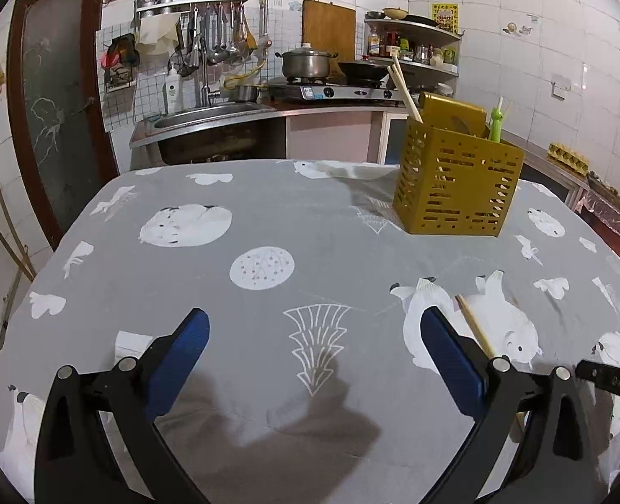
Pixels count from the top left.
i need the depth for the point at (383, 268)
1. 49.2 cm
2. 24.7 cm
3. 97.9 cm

2

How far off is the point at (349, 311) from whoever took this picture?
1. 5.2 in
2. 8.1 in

2

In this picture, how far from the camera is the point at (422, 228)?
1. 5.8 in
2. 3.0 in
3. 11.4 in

3

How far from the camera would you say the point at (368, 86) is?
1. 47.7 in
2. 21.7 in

1

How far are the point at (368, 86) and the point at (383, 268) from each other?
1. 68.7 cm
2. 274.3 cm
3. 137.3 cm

3

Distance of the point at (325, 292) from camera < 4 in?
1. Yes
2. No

2

